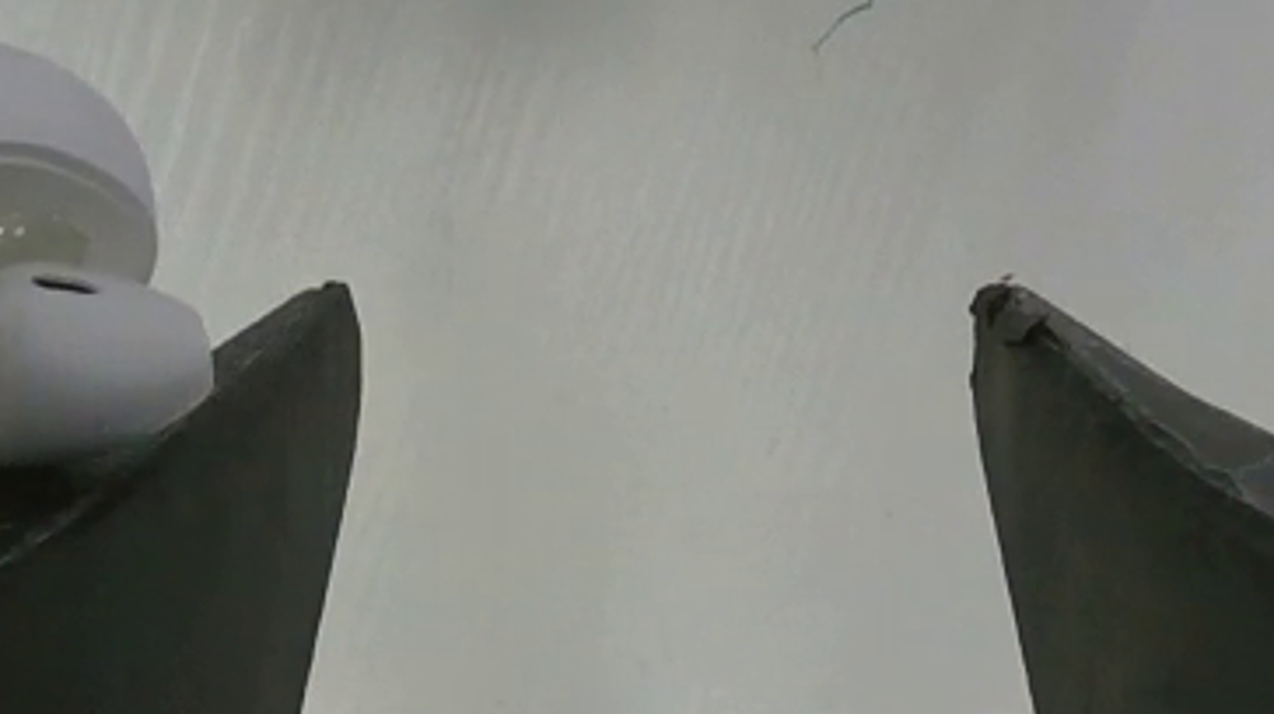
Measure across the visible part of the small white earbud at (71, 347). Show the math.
True size: about 1.4 cm
Opposite edges: (71, 267), (71, 456)
Size in pixels = 456 - 267 = 189 px
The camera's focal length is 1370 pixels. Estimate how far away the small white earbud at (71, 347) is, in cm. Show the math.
Distance = focal length * true size / size in pixels = 1370 * 1.4 / 189 = 10.1 cm
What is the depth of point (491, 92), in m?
0.241
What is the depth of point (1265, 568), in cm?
7.6
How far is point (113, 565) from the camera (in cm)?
8.4
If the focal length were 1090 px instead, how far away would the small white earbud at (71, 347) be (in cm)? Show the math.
Distance = focal length * true size / size in pixels = 1090 * 1.4 / 189 = 8.1 cm
